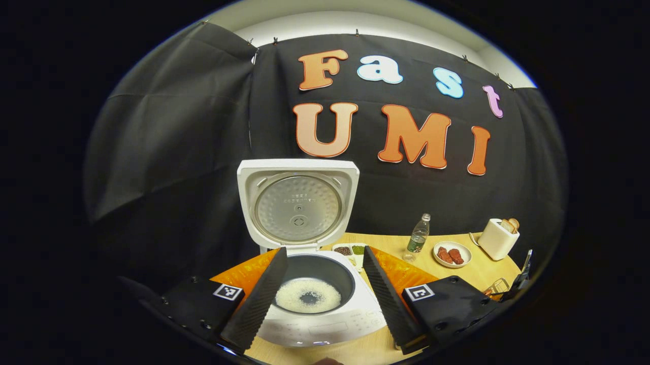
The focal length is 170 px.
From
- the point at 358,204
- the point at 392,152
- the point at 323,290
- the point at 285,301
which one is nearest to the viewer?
the point at 285,301

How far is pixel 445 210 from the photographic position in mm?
648

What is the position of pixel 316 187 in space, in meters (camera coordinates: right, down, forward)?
(-0.018, 0.006, 0.321)

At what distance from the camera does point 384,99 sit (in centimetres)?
62.8

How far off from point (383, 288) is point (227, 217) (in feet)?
2.994

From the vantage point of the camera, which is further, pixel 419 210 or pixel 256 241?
pixel 419 210

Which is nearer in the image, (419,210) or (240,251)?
(419,210)

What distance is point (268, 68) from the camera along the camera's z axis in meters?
0.747

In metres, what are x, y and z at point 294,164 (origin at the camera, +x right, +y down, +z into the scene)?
(-0.056, -0.042, 0.289)

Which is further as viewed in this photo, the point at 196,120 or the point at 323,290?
the point at 196,120

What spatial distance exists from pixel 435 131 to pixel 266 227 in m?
0.798

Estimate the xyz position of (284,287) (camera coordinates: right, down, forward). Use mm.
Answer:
(-108, 308, 341)

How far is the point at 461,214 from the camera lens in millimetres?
610

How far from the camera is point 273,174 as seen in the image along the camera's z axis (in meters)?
0.291

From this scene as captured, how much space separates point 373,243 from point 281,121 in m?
0.889

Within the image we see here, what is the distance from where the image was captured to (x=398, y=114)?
62.8 centimetres

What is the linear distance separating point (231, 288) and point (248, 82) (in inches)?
46.04

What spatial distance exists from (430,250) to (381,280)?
694 mm

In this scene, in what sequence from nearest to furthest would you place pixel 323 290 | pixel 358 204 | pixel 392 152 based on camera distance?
pixel 323 290 → pixel 392 152 → pixel 358 204

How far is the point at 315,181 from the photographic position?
12.28 inches

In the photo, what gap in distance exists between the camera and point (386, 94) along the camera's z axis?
24.31 inches

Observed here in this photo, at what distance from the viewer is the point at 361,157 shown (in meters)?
0.746

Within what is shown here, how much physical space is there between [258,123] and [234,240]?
83.8 cm
